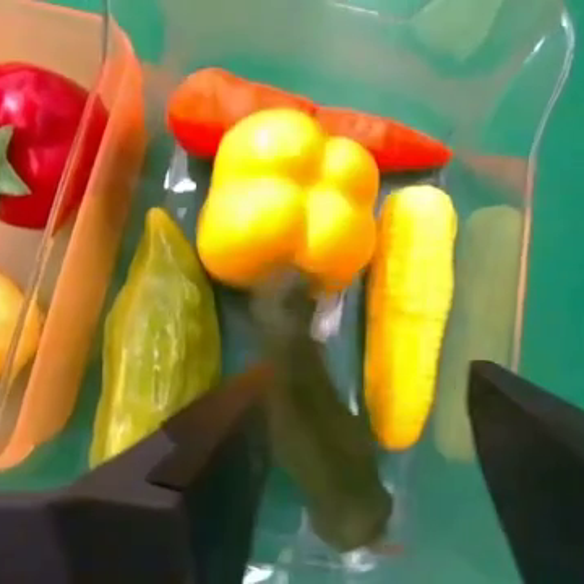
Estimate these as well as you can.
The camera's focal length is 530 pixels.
Question: Suppose the robot spins its wrist half a turn around the camera's viewing axis. Would the corn cob then appear right or left of the yellow pepper near (286, 195)?
Answer: left

Question: Moving the yellow pepper near (286, 195) only sideways to close the gap with the corn cob, does it go left or right?
Answer: right

Question: Scanning the photo bottom row first and moving up, which gets encountered earlier, the yellow pepper near (286, 195) or the corn cob?
Answer: the corn cob

